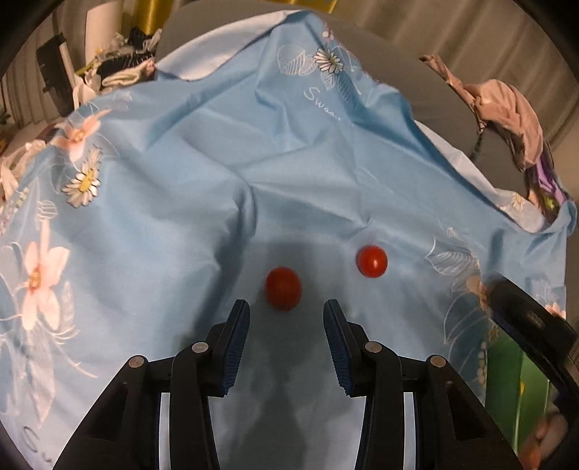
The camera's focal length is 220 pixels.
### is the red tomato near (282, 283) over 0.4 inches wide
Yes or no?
yes

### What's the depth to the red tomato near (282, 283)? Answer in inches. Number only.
5.8

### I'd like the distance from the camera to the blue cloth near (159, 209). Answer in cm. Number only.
13.8

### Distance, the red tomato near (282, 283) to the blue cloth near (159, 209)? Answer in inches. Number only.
4.0

